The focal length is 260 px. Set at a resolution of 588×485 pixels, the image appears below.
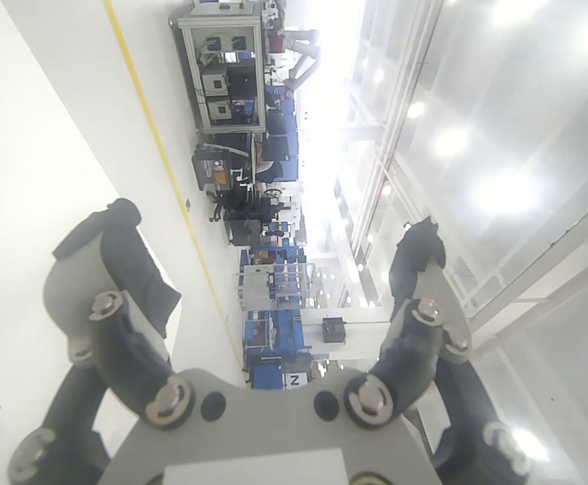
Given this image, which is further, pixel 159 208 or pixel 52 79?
pixel 159 208

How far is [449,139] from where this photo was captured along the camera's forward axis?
17.008ft

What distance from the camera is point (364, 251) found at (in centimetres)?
809.9

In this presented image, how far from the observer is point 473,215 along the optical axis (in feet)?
16.848

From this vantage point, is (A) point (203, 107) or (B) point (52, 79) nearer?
(B) point (52, 79)

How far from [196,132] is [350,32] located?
5.390 meters

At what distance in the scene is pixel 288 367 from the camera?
256.05 inches

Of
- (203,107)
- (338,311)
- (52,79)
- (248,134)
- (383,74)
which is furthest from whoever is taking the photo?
(338,311)

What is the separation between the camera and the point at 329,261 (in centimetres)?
768.6

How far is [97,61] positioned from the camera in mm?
1370

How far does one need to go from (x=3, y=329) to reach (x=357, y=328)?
7.766 m

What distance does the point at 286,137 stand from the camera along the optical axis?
3448 mm

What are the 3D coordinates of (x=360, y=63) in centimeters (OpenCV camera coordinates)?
(166.7, -457.9, 639.6)

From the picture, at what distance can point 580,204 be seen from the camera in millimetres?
3670

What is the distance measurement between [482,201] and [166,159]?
5.243 m

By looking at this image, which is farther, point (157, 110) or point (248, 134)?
point (248, 134)

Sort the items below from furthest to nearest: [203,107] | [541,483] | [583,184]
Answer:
1. [541,483]
2. [583,184]
3. [203,107]

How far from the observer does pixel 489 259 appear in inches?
202.64

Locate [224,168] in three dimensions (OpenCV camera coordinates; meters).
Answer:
(-0.876, -0.943, 3.143)

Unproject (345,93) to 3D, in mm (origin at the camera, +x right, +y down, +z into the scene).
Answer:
(1305, -3874, 6513)

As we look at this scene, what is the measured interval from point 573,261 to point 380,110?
4694 millimetres

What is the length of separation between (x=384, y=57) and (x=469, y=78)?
2307mm

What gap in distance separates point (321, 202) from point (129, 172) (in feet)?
18.998
